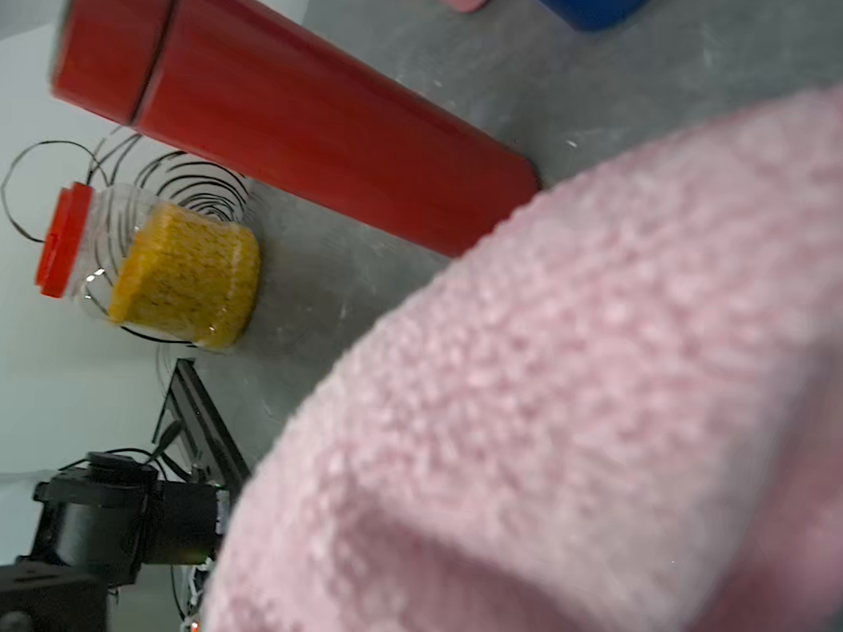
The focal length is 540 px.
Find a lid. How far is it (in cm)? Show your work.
Position in the image: (62, 240)
Edge pixels: (49, 295), (77, 184)
Size in pixels = √((77 - 49)² + (295 - 184)²) = 114 px
True size ≈ 10.2 cm
Depth = focal length × true size / size in pixels = 540 × 10.2 / 114 = 48.3 cm
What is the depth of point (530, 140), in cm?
29.2
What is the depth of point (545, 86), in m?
0.294
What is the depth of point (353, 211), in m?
0.250
